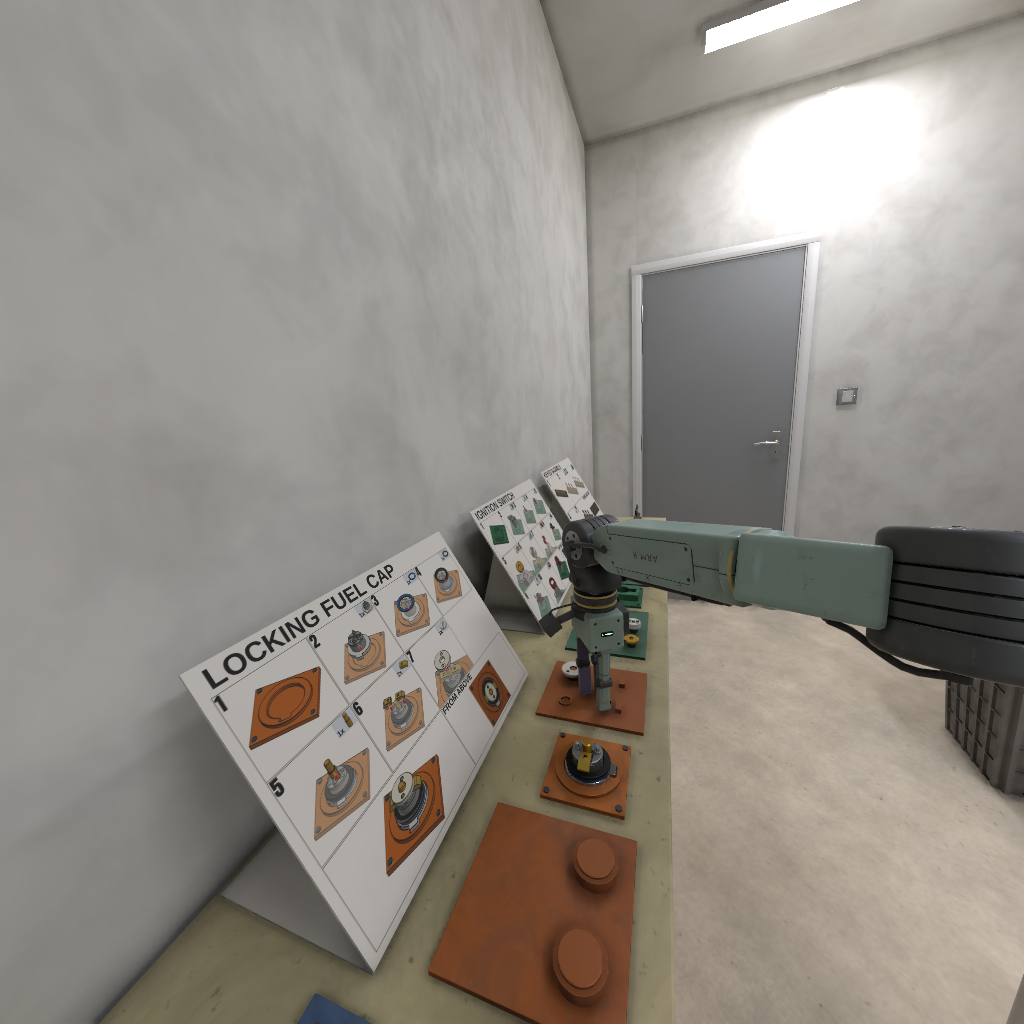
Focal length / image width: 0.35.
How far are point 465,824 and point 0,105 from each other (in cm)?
73.3

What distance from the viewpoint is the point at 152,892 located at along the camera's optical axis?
0.370 metres

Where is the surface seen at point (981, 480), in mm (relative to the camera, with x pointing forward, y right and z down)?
(2026, 2347, -157)

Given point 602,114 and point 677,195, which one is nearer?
point 602,114

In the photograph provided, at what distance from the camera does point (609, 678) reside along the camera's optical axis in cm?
59.8

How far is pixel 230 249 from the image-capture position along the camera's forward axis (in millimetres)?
429

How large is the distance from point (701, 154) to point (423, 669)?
2.796 meters

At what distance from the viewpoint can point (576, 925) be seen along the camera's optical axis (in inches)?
13.94

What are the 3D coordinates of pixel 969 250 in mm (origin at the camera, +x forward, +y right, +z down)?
(1848, 2086, -1192)

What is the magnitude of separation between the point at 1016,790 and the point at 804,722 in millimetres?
540

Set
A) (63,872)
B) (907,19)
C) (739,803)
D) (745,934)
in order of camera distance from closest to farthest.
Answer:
1. (63,872)
2. (745,934)
3. (739,803)
4. (907,19)

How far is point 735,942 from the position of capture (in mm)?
979

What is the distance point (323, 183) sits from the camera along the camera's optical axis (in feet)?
1.785

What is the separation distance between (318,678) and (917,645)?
0.497 metres

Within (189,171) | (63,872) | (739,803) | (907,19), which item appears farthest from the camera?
(907,19)

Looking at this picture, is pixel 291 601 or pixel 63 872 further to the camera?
pixel 291 601

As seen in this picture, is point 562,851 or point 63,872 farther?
point 562,851

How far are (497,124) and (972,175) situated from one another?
2228mm

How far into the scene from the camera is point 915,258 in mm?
1914

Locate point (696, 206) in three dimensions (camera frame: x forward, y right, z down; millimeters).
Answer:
(2149, 978, -1620)

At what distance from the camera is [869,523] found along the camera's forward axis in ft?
7.308

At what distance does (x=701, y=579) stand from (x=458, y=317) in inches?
30.65

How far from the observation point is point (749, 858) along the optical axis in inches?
45.46
